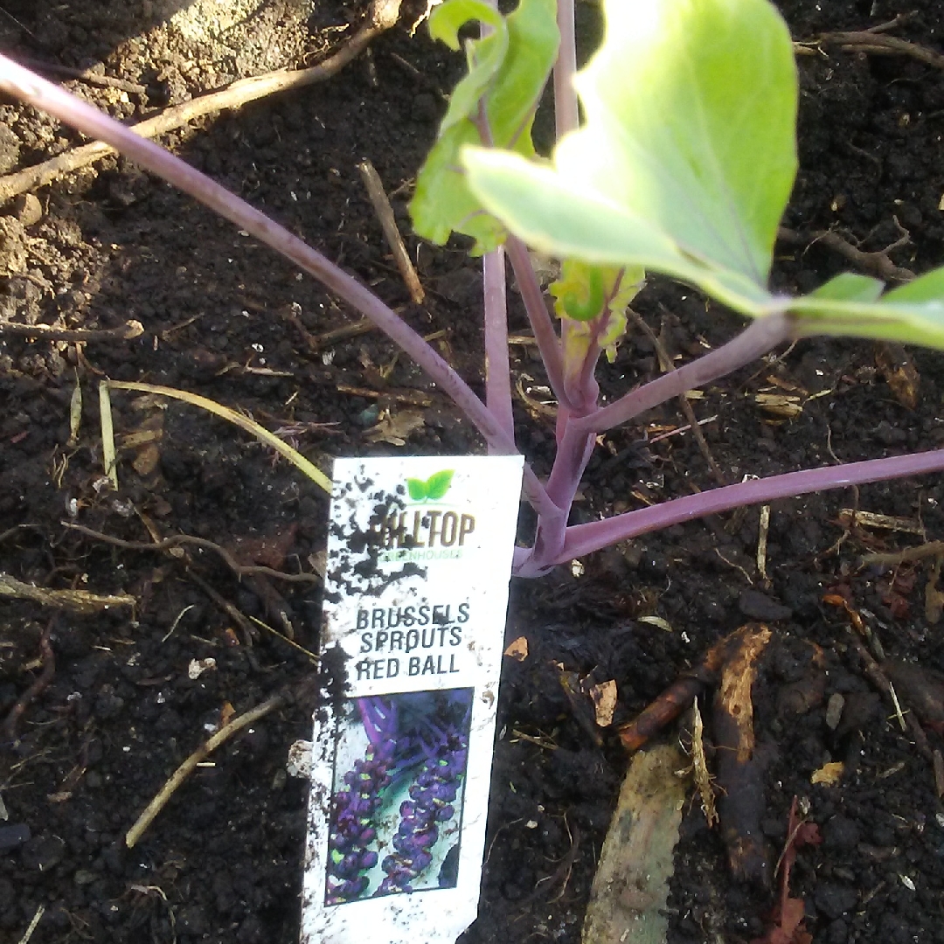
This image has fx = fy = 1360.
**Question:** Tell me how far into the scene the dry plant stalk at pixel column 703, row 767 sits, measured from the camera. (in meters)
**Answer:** The camera is 0.237 meters from the dry plant stalk at pixel column 703, row 767.

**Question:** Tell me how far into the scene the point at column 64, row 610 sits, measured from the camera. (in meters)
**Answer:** The camera is 0.238 meters from the point at column 64, row 610.

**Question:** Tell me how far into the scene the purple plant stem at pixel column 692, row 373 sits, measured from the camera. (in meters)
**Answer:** The camera is 0.176 meters from the purple plant stem at pixel column 692, row 373.

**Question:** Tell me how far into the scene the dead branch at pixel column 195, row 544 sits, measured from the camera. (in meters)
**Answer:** The camera is 0.247 meters from the dead branch at pixel column 195, row 544.

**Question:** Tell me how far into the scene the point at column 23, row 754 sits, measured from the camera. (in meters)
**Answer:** The camera is 0.228 meters from the point at column 23, row 754.

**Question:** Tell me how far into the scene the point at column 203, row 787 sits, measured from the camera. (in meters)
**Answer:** The camera is 0.230 meters from the point at column 203, row 787.

